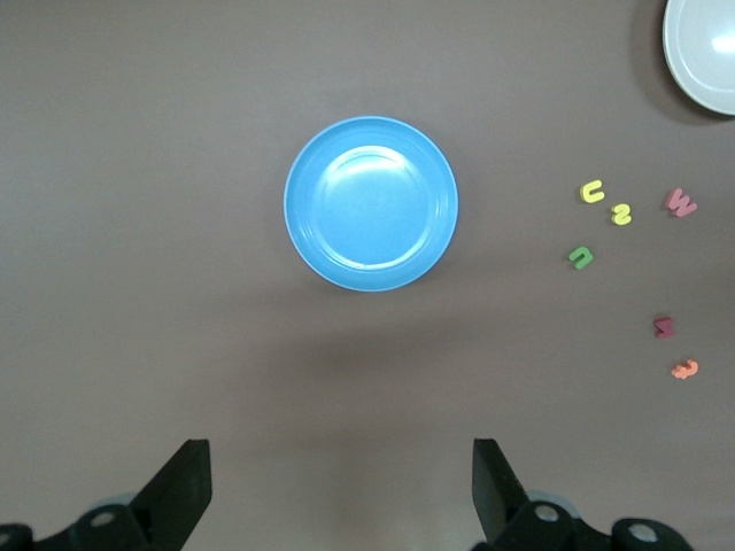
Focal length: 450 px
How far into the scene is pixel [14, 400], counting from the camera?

0.573 m

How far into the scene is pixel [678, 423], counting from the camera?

0.599 m

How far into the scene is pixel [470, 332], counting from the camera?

0.566 m

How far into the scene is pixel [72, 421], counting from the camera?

0.581 m

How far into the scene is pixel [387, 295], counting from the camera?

0.553 m

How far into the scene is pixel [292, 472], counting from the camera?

0.602 m

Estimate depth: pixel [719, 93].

0.501 m

